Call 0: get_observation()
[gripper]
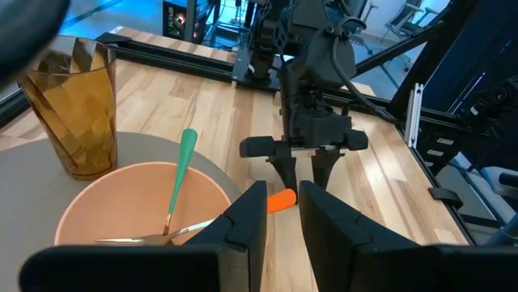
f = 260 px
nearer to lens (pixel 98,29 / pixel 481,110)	Pixel 481,110
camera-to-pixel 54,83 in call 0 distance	9.3 in
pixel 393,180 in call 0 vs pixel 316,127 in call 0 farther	Pixel 393,180 in call 0
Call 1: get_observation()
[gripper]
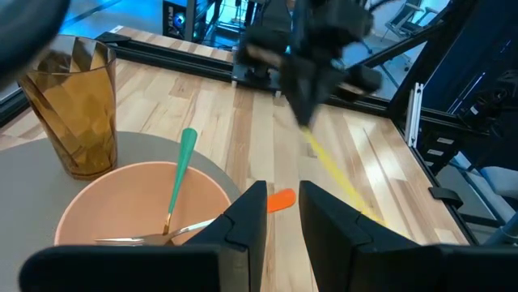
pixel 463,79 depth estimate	90.8 in
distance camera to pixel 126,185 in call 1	10.9 in
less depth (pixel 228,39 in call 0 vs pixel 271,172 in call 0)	Pixel 271,172 in call 0
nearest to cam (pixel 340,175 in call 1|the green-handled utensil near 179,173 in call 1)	The green-handled utensil near 179,173 in call 1
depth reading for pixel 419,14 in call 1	140.2 in
